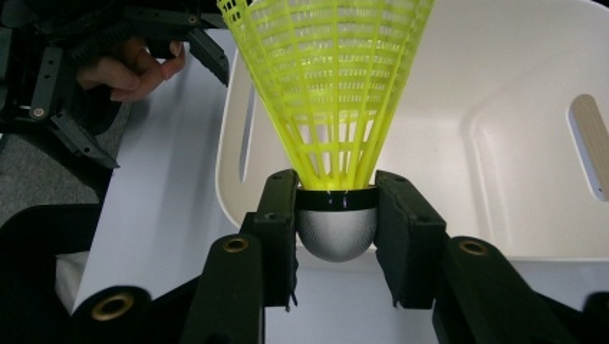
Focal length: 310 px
From the camera's viewpoint, the farther of the point at (575, 26) and the point at (407, 92) is the point at (407, 92).
From where the picture was taken, the point at (295, 199) is about 3.5 inches away.
The distance between the camera and the bin at (501, 165) comes out to 12.5 inches.
Seen from the camera, the point at (558, 136) lies at a depth of 10.2 inches.
distance from the bin at (501, 165) to the point at (575, 26) is roughly 5.2 inches
Of the point at (529, 65) and the point at (20, 80), the shallower in depth is the point at (20, 80).
The distance from the point at (20, 80) to the point at (529, 65) is 15.1 inches.
